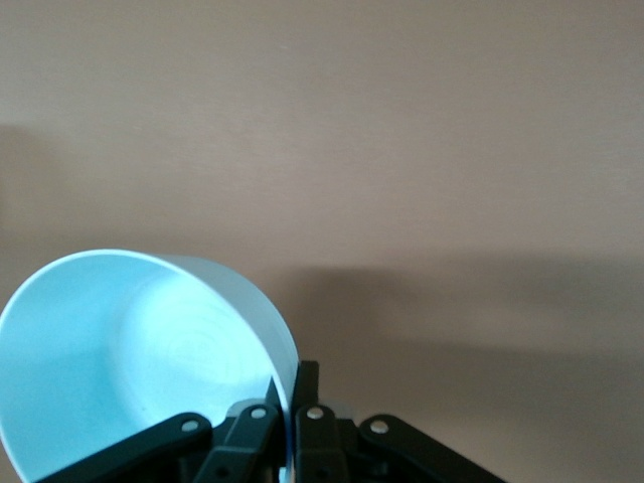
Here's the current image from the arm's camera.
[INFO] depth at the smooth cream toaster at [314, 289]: not in view
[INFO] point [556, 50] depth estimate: 22.3 cm
